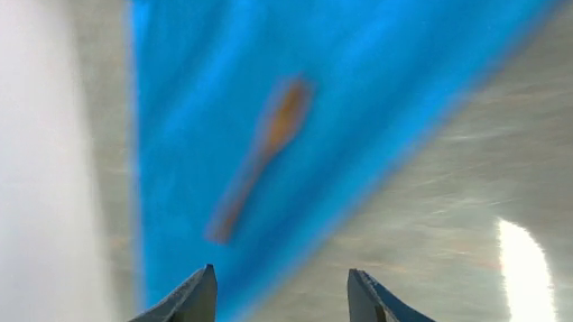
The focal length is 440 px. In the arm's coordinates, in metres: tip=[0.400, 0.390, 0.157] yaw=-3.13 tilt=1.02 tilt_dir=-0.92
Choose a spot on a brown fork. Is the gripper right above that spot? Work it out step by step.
Brown fork: pixel (285, 120)
Where the gripper would land: (452, 236)
Error right in the image ≈ -0.121 m
Error up in the image ≈ 0.073 m
Image right, in the arm's axes = (cos(yaw), sin(yaw)) = (cos(-3.13), sin(-3.13)) = (-1.000, -0.012)
Image up, in the arm's axes = (-sin(yaw), cos(yaw)) = (0.012, -1.000)
Move = error right × image right + error up × image up = -0.121 × (-1.000, -0.012) + 0.073 × (0.012, -1.000) = (0.122, -0.072) m
New position = tip + move = (0.400, 0.390) + (0.122, -0.072) = (0.522, 0.318) m
Distance to move = √(0.122² + (-0.072)²) = 0.142 m
Lined up (within 0.02 m)? 0.142 ≥ 0.02, so no
